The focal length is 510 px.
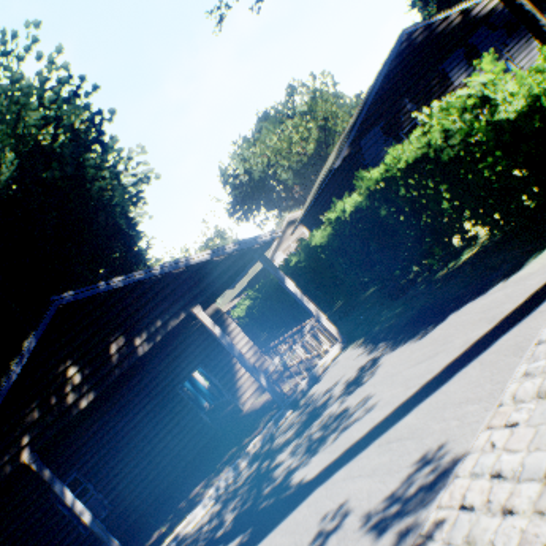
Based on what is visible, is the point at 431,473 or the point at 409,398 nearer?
the point at 431,473

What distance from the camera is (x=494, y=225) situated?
9.83 m

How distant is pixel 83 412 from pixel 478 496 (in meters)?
10.0

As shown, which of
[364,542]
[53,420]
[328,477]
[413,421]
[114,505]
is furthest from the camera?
[114,505]

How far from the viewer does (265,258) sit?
1411cm

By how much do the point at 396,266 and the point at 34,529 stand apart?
1278 cm

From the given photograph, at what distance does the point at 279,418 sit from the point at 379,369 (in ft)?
11.7

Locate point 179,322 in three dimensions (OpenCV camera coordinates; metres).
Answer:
(-2.38, 1.27, 12.75)

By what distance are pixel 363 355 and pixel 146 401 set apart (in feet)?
26.5

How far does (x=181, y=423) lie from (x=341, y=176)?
1551cm

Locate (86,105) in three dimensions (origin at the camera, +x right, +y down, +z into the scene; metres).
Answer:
(-7.32, -6.51, 19.94)

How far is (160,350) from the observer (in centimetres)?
1633

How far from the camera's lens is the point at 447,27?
23.6m

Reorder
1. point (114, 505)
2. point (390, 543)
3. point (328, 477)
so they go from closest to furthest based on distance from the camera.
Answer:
point (390, 543)
point (328, 477)
point (114, 505)

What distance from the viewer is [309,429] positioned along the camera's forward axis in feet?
33.8

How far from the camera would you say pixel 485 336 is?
24.6ft

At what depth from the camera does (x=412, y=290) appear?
13509 mm

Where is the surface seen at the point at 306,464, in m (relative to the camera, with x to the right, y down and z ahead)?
(0.58, 3.38, 8.74)

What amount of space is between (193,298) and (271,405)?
4.16 metres

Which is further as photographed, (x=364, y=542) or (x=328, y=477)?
(x=328, y=477)

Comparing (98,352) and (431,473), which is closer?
(431,473)

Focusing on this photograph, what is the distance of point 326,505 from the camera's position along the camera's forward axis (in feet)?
22.3

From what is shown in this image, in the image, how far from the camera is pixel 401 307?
42.2 ft
